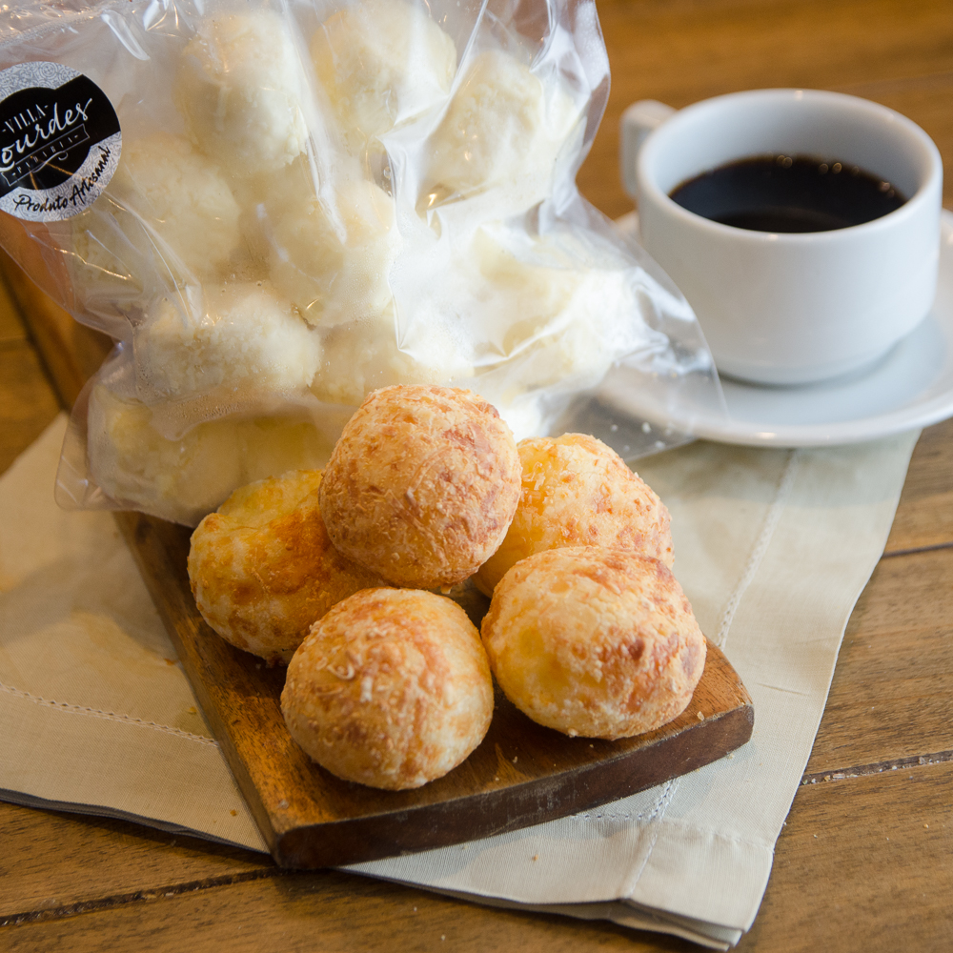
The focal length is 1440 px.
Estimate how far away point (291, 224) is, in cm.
27.2
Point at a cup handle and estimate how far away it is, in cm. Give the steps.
Location: (638, 135)
Edge pixels: (622, 185), (650, 99)
Size in the image = sqrt((650 - 622)**2 + (185 - 99)**2) = 90 px
True size ~ 2.3 cm
Distance from the camera = focal length * true size / size in the image = 1440 * 2.3 / 90 = 36.8 cm
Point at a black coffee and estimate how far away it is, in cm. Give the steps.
Location: (787, 193)
Edge pixels: (671, 193), (905, 199)
Size in the image = sqrt((905 - 671)**2 + (199 - 193)**2) = 234 px
True size ~ 5.5 cm
Distance from the camera = focal length * true size / size in the image = 1440 * 5.5 / 234 = 33.8 cm
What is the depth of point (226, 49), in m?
0.266
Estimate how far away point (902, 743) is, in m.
0.259
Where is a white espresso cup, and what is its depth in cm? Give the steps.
Location: (790, 273)
Edge pixels: (627, 110), (916, 324)
Size in the image = sqrt((916 - 627)**2 + (324 - 110)**2) = 360 px
True size ~ 8.0 cm
Distance from the camera = focal length * true size / size in the image = 1440 * 8.0 / 360 = 32.0 cm
